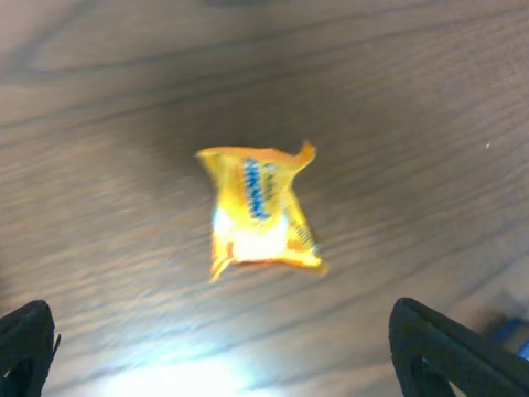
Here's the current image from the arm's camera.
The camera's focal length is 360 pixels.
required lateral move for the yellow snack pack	right
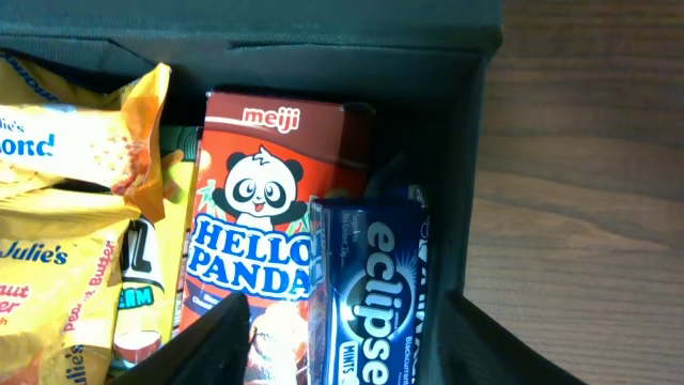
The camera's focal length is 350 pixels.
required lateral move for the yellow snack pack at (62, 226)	left
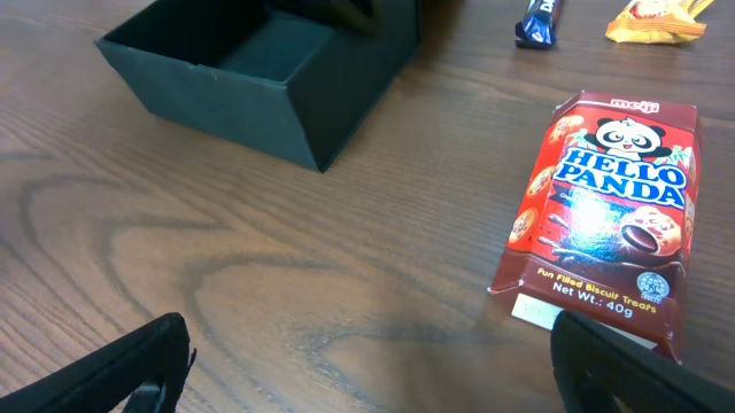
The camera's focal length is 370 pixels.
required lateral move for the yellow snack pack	right
